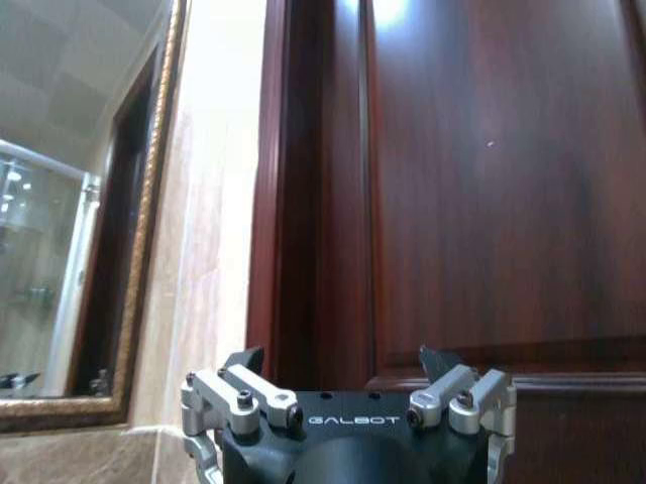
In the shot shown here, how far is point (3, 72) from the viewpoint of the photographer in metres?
1.244

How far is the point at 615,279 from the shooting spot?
14.01 inches

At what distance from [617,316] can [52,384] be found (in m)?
2.205

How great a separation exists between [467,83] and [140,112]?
1540 millimetres

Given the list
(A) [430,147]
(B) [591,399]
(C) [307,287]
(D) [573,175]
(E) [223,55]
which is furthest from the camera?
(E) [223,55]

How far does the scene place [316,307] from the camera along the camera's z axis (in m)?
0.647

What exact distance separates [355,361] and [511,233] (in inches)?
11.27

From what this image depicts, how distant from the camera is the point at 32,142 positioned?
1.806 metres

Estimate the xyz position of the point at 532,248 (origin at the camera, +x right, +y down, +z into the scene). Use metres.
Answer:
(0.263, 0.003, 0.417)

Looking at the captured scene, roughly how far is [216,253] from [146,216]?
20.9cm

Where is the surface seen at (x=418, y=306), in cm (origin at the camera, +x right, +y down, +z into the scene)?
(14.2, 7.0, 50.9)

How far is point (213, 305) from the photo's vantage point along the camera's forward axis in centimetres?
74.9

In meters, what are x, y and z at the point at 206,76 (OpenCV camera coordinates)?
(-0.375, -0.396, 1.014)

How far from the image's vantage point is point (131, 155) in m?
1.744

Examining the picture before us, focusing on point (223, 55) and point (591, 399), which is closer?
point (591, 399)

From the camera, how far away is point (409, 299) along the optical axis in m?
0.522

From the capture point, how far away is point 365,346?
55.9 cm

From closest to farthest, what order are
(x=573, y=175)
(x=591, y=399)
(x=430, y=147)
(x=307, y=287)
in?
(x=591, y=399), (x=573, y=175), (x=430, y=147), (x=307, y=287)

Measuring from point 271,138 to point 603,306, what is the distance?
57.1 cm

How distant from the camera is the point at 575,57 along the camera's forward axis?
42.6cm

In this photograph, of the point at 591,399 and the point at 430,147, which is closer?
the point at 591,399

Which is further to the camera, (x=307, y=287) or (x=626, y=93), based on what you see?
(x=307, y=287)

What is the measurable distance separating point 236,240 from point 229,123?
285mm
